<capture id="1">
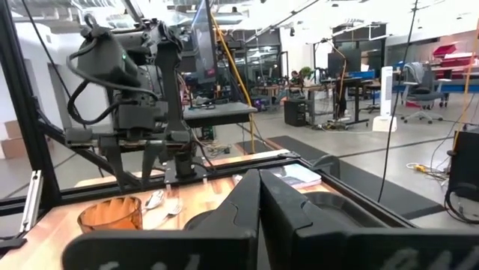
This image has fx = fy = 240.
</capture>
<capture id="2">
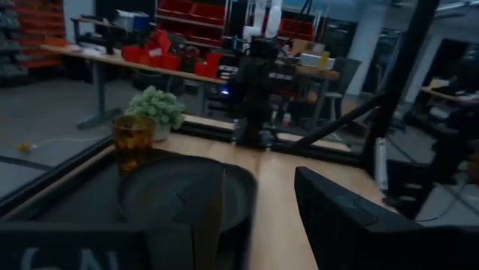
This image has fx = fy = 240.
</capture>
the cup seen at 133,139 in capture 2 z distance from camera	522 mm
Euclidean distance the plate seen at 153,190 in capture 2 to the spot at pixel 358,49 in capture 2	4549 mm
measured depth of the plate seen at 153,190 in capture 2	478 mm
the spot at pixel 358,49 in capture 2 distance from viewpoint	4129 mm
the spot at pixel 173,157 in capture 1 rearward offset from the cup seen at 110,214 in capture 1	322 mm
